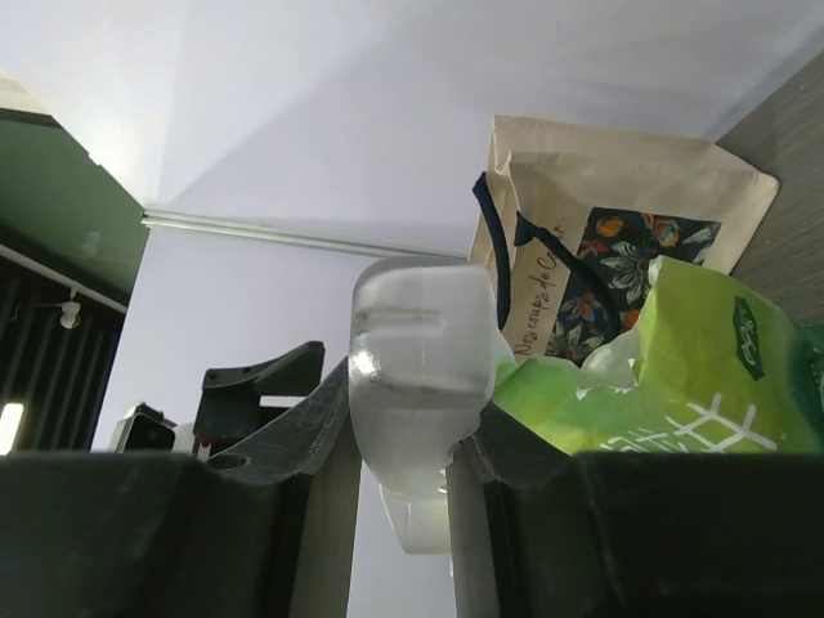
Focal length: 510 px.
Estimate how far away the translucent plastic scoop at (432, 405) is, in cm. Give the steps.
Real size: about 2.6 cm
Endpoints: (350, 405), (484, 405)
Apparent size = 484 - 350 = 134 px
Depth = focal length * real size / apparent size = 510 * 2.6 / 134 = 9.9 cm
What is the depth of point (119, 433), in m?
0.397
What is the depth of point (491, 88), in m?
0.607
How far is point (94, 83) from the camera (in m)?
0.701
